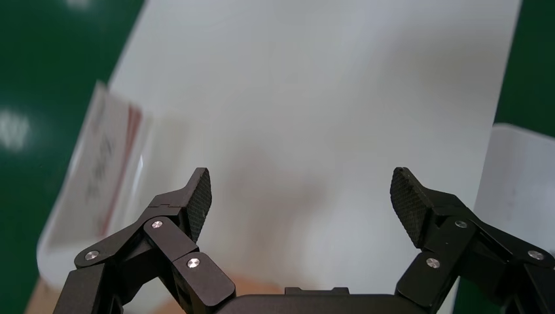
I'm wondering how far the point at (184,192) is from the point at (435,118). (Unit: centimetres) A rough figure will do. 44 cm
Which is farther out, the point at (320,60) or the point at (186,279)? the point at (320,60)
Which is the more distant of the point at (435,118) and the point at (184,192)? the point at (435,118)
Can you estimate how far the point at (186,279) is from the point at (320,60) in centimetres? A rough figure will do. 42 cm
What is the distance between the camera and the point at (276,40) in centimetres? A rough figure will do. 44 cm
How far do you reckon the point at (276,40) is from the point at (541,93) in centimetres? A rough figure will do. 46 cm
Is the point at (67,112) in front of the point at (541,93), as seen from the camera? yes
